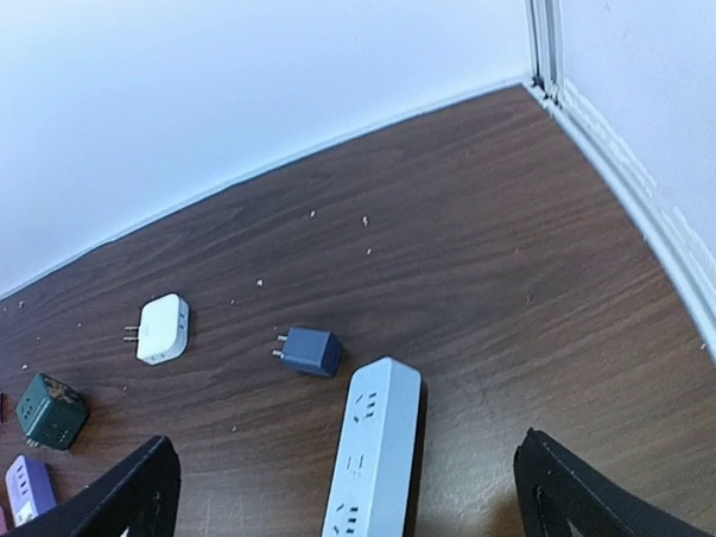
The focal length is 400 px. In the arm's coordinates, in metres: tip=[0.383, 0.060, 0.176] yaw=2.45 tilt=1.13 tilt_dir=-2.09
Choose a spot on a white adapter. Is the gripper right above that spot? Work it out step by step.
White adapter: at (368, 496)
Spot straight below the gripper: (443, 497)
Offset right in the image ≈ -0.032 m
Offset up in the image ≈ 0.001 m
Image right, in the arm's axes = (cos(yaw), sin(yaw)) = (cos(2.45), sin(2.45)) = (-0.770, 0.638)
Image up, in the arm's axes = (-sin(yaw), cos(yaw)) = (-0.638, -0.770)
Move = offset right × image right + offset up × image up = -0.032 × (-0.770, 0.638) + 0.001 × (-0.638, -0.770) = (0.024, -0.021) m
New position = tip + move = (0.383, 0.060) + (0.024, -0.021) = (0.407, 0.039) m
Distance to move = √(0.024² + (-0.021)²) = 0.032 m
Lined up (within 0.02 m)? 0.032 ≥ 0.02, so no
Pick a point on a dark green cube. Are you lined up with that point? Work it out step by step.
Dark green cube: at (52, 412)
Spot straight below the gripper: (443, 497)
Offset right in the image ≈ -0.354 m
Offset up in the image ≈ 0.057 m
Image right, in the arm's axes = (cos(yaw), sin(yaw)) = (cos(2.45), sin(2.45)) = (-0.770, 0.638)
Image up, in the arm's axes = (-sin(yaw), cos(yaw)) = (-0.638, -0.770)
Move = offset right × image right + offset up × image up = -0.354 × (-0.770, 0.638) + 0.057 × (-0.638, -0.770) = (0.236, -0.270) m
New position = tip + move = (0.383, 0.060) + (0.236, -0.270) = (0.619, -0.210) m
Distance to move = √(0.236² + (-0.270)²) = 0.359 m
Lined up (within 0.02 m)? 0.359 ≥ 0.02, so no
